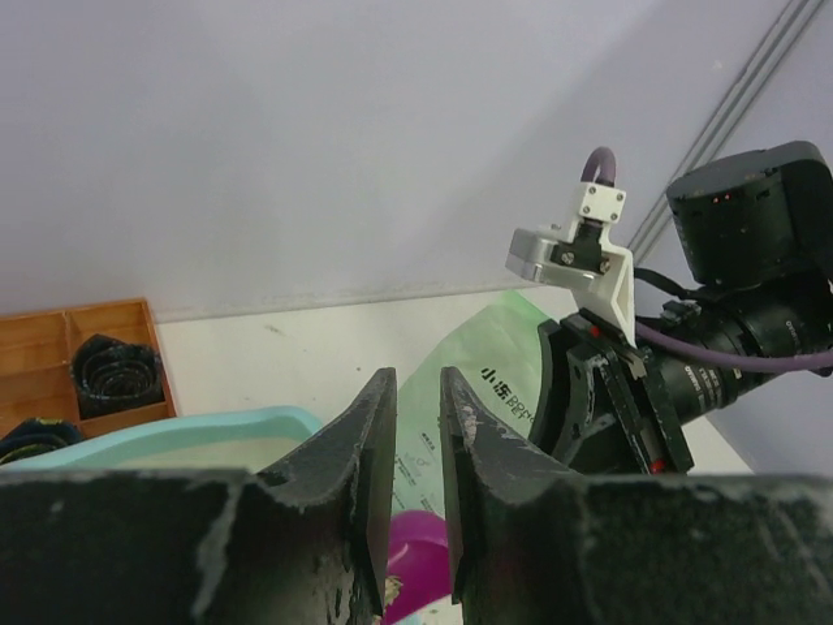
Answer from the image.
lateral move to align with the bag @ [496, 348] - Right 70 mm.
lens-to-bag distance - 465 mm.
